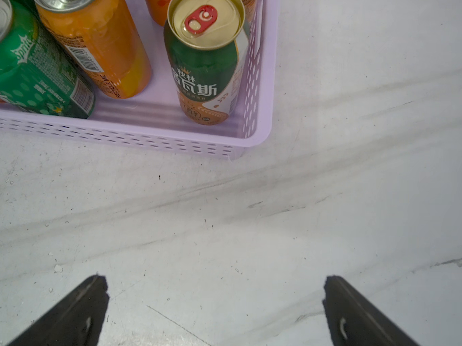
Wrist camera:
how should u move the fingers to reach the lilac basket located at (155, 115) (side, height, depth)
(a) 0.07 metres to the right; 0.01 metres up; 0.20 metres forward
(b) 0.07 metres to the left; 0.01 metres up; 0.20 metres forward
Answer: b
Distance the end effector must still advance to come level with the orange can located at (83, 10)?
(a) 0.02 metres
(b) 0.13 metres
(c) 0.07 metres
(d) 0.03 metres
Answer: b
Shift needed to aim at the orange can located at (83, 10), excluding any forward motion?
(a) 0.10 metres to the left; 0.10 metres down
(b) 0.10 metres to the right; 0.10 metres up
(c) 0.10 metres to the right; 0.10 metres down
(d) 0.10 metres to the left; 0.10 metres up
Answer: d
